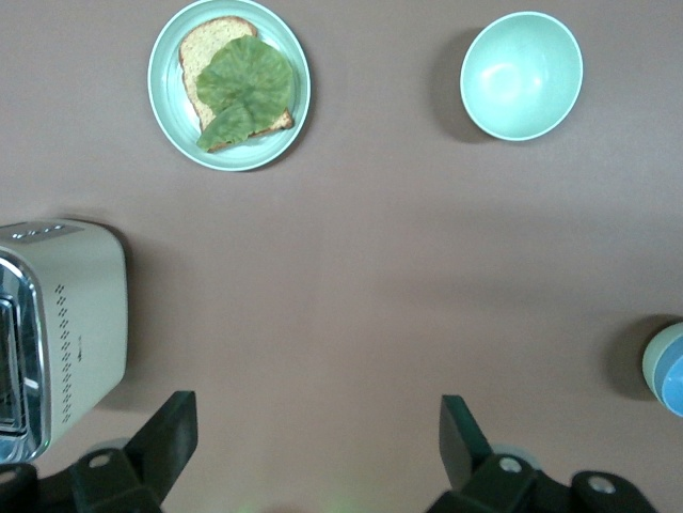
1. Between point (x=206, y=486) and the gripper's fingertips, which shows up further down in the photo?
point (x=206, y=486)
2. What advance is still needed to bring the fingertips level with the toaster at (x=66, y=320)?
284 millimetres
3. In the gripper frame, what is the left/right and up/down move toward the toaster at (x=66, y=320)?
left by 296 millimetres / down by 27 millimetres
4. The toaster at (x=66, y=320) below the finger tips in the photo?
no
